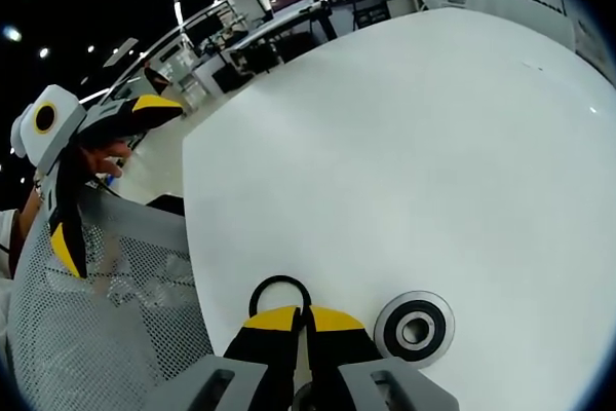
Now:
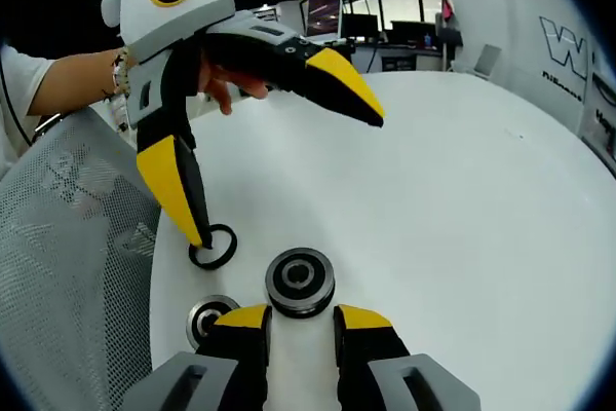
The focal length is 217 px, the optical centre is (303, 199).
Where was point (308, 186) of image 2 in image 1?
[368, 193]
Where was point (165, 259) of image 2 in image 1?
[224, 336]
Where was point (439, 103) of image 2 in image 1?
[449, 46]
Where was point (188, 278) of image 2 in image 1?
hidden
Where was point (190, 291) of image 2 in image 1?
hidden
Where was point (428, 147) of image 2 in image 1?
[472, 104]
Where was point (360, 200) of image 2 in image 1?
[439, 197]
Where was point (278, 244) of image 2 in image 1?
[364, 287]
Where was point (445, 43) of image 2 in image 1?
out of view
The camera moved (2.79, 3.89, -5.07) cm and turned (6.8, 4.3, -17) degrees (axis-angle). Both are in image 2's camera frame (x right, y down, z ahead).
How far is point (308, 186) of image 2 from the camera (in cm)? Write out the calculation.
Match in image 1: (368, 193)
Lens distortion: small
Without the rotation = (368, 193) rotated by (-6.8, -4.3, 17) degrees = (346, 235)
Parallax in y = 235 - 186 = 49 px
Pixels from centre = 235 - 199 = 36 px
Depth = (focal length * move down - pixels from centre * move ahead) / parallax = (217 * 3.89 - 36 * (-5.07)) / 49 = (844.13 - (-182.52)) / 49 = 1026.65 / 49 = 21.0 cm
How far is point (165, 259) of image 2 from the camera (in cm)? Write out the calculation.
Match in image 1: (224, 336)
Lens distortion: too large to triangulate
Depth by eye ~ 16.5 cm
